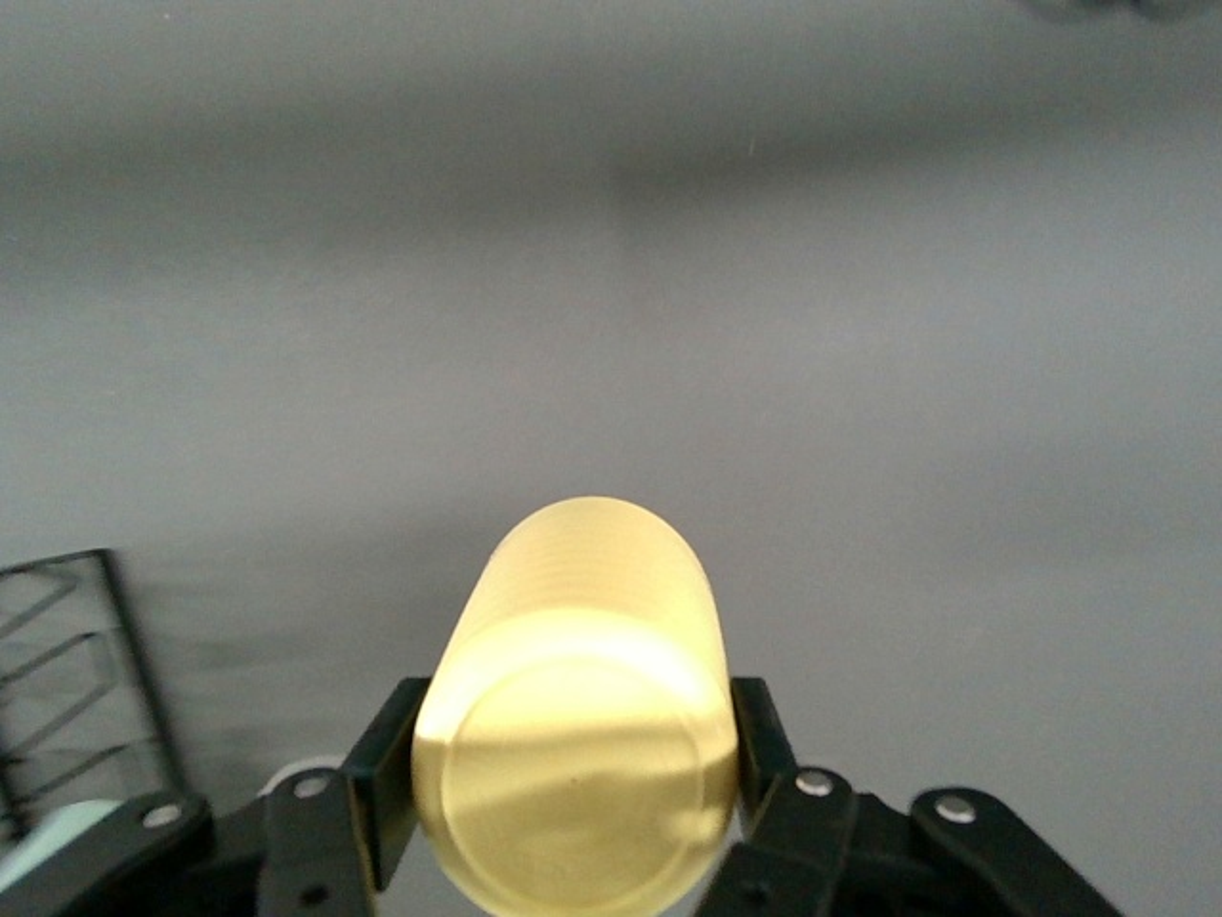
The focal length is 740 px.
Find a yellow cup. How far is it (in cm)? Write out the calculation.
Location: (575, 772)
Edges: (422, 706), (730, 706)
Span in the image = 730 - 422 = 308 px
True span ≈ 5.5 cm
Distance = focal length · true span / span in the image = 740 · 5.5 / 308 = 13.2 cm
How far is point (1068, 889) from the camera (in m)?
0.089
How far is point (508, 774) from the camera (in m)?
0.130
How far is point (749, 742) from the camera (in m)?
0.129
